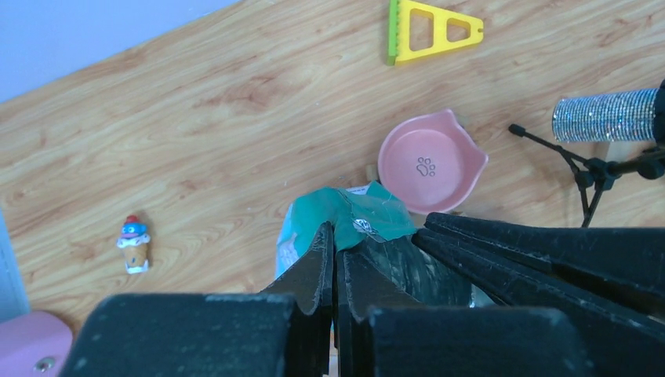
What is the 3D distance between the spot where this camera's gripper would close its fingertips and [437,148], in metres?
0.347

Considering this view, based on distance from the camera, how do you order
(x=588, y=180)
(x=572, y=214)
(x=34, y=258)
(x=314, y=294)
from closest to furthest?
(x=314, y=294) → (x=588, y=180) → (x=572, y=214) → (x=34, y=258)

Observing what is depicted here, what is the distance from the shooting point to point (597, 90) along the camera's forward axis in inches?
18.76

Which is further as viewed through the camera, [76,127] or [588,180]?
[76,127]

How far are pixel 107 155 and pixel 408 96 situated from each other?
461 millimetres

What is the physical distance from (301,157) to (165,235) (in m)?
0.231

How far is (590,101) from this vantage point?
0.273m

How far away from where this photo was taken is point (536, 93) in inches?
18.94

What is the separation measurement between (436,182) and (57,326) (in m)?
0.560

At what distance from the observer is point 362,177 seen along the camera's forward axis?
487 millimetres

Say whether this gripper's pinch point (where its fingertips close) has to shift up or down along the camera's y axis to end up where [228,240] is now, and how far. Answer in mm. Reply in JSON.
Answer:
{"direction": "down", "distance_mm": 53}

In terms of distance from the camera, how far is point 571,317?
0.070m

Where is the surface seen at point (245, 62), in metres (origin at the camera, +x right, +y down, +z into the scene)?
(-0.141, -0.196, 0.512)

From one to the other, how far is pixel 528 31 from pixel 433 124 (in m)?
0.216

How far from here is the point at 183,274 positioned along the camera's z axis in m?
0.489

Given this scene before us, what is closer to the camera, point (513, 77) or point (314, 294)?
point (314, 294)

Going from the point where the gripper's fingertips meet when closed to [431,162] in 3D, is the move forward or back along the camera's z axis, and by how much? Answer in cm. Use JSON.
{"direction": "forward", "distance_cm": 31.0}

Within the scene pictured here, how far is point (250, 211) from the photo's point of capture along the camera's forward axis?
1.611 feet

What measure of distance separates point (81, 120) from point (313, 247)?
57.8 centimetres

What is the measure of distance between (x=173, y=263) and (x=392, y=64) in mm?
431

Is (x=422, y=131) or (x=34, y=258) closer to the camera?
(x=422, y=131)

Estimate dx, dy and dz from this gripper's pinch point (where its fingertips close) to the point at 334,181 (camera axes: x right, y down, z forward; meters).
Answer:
(-0.005, -0.032, 0.339)

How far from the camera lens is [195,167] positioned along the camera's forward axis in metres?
0.502

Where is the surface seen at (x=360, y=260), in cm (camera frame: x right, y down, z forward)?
(0.6, 2.0, 10.1)

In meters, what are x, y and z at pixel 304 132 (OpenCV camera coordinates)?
(-0.050, -0.087, 0.497)

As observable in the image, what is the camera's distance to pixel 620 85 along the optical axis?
0.475 metres

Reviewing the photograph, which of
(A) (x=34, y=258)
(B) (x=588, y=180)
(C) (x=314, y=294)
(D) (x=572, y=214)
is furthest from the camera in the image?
(A) (x=34, y=258)
